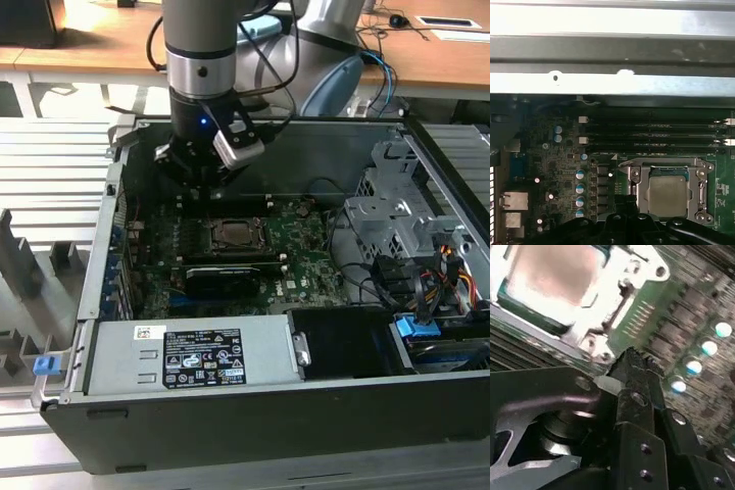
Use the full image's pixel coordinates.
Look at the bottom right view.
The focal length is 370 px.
The chip at x=554, y=267 lies at roughly 0.19 m from the camera.
The direct distance between the spot at pixel x=551, y=307 and the chip at x=554, y=267 works out to 0.02 m.
From where the picture was taken, the spot at pixel x=570, y=277 is about 0.19 m away.
The spot at pixel x=650, y=288 lies at roughly 0.20 m from the camera.
The actual distance between the spot at pixel x=676, y=276 and the spot at pixel x=714, y=416 is close to 0.09 m.
distance from the spot at pixel x=660, y=350 to the spot at pixel x=651, y=276 is roughly 0.04 m
